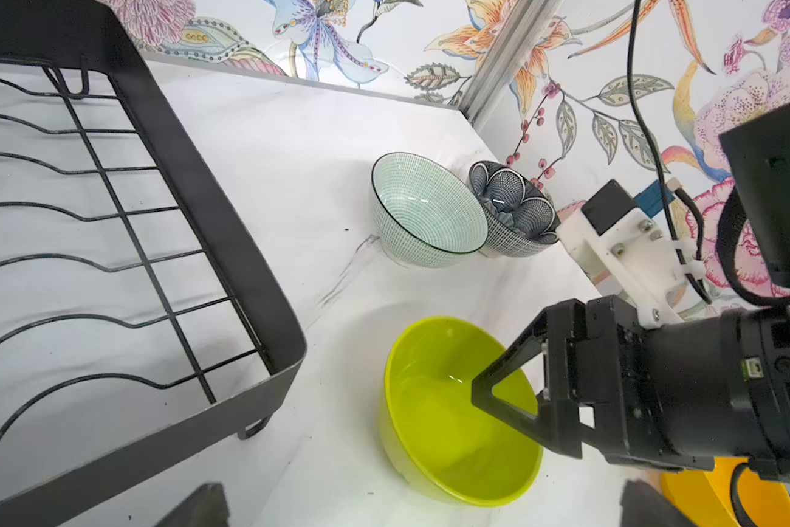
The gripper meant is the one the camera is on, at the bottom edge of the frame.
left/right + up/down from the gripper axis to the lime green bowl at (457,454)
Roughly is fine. 2cm right, 14cm down
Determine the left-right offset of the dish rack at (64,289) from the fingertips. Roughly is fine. 18cm left
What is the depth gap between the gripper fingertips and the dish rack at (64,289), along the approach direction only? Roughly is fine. 12cm
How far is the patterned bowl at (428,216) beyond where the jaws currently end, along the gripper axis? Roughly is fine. 32cm
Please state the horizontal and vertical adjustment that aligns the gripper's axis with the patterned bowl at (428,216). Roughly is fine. 1cm right, 4cm down
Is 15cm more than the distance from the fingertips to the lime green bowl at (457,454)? no
